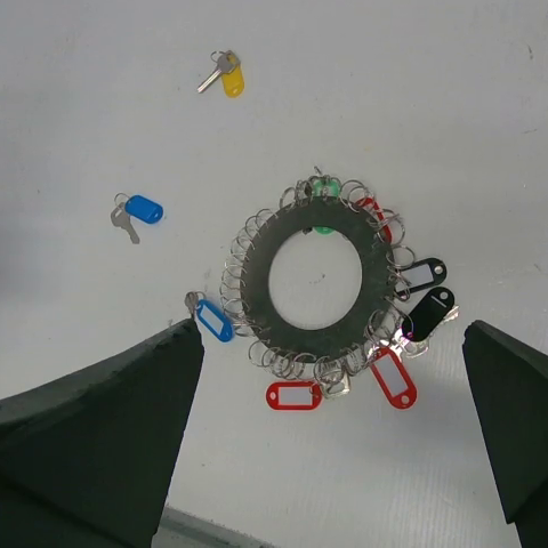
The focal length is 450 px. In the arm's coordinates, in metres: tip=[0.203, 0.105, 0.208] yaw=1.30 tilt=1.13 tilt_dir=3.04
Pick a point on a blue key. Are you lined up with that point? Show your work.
Blue key: pixel (210, 314)
Spot straight below the gripper: (420, 355)
Offset right in the image ≈ -0.181 m
Offset up in the image ≈ 0.037 m
Image right, in the arm's axes = (cos(yaw), sin(yaw)) = (cos(1.30), sin(1.30)) = (0.267, 0.964)
Image up, in the arm's axes = (-sin(yaw), cos(yaw)) = (-0.964, 0.267)
Move = offset right · image right + offset up · image up = -0.181 · (0.267, 0.964) + 0.037 · (-0.964, 0.267) = (-0.084, -0.165) m
Goal = tip + move = (0.203, 0.105) + (-0.084, -0.165) = (0.119, -0.060) m
Length of the move = √((-0.084)² + (-0.165)²) = 0.185 m
Lined up (within 0.02 m)? 0.185 ≥ 0.02, so no
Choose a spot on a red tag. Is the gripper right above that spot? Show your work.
Red tag: pixel (395, 381)
Spot straight below the gripper: (420, 355)
Offset right in the image ≈ -0.020 m
Offset up in the image ≈ -0.019 m
Image right, in the arm's axes = (cos(yaw), sin(yaw)) = (cos(1.30), sin(1.30)) = (0.267, 0.964)
Image up, in the arm's axes = (-sin(yaw), cos(yaw)) = (-0.964, 0.267)
Move = offset right · image right + offset up · image up = -0.020 · (0.267, 0.964) + (-0.019) · (-0.964, 0.267) = (0.013, -0.024) m
Goal = tip + move = (0.203, 0.105) + (0.013, -0.024) = (0.216, 0.081) m
Length of the move = √(0.013² + (-0.024)²) = 0.027 m
Lined up (within 0.02 m)? 0.027 ≥ 0.02, so no
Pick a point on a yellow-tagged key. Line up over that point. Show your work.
Yellow-tagged key: pixel (233, 80)
Spot straight below the gripper: (420, 355)
Offset right in the image ≈ -0.176 m
Offset up in the image ≈ 0.273 m
Image right, in the arm's axes = (cos(yaw), sin(yaw)) = (cos(1.30), sin(1.30)) = (0.267, 0.964)
Image up, in the arm's axes = (-sin(yaw), cos(yaw)) = (-0.964, 0.267)
Move = offset right · image right + offset up · image up = -0.176 · (0.267, 0.964) + 0.273 · (-0.964, 0.267) = (-0.310, -0.097) m
Goal = tip + move = (0.203, 0.105) + (-0.310, -0.097) = (-0.107, 0.008) m
Length of the move = √((-0.310)² + (-0.097)²) = 0.325 m
Lined up before the move (within 0.02 m)? 0.325 ≥ 0.02, so no
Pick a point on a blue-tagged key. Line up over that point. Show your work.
Blue-tagged key: pixel (138, 206)
Spot straight below the gripper: (420, 355)
Offset right in the image ≈ -0.275 m
Offset up in the image ≈ 0.150 m
Image right, in the arm's axes = (cos(yaw), sin(yaw)) = (cos(1.30), sin(1.30)) = (0.267, 0.964)
Image up, in the arm's axes = (-sin(yaw), cos(yaw)) = (-0.964, 0.267)
Move = offset right · image right + offset up · image up = -0.275 · (0.267, 0.964) + 0.150 · (-0.964, 0.267) = (-0.218, -0.225) m
Goal = tip + move = (0.203, 0.105) + (-0.218, -0.225) = (-0.015, -0.120) m
Length of the move = √((-0.218)² + (-0.225)²) = 0.313 m
Lined up before the move (within 0.02 m)? 0.313 ≥ 0.02, so no
